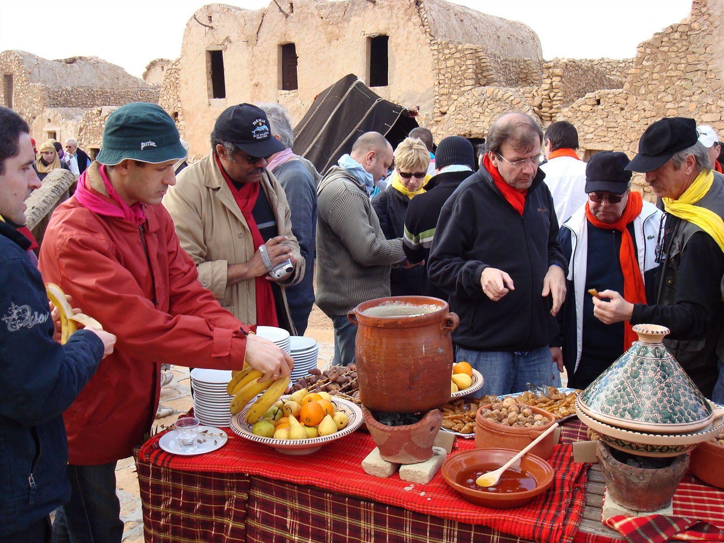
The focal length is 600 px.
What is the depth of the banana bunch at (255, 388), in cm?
231.8
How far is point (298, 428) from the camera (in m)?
2.158
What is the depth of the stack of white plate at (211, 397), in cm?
251.4
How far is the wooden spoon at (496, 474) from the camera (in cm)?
186.0
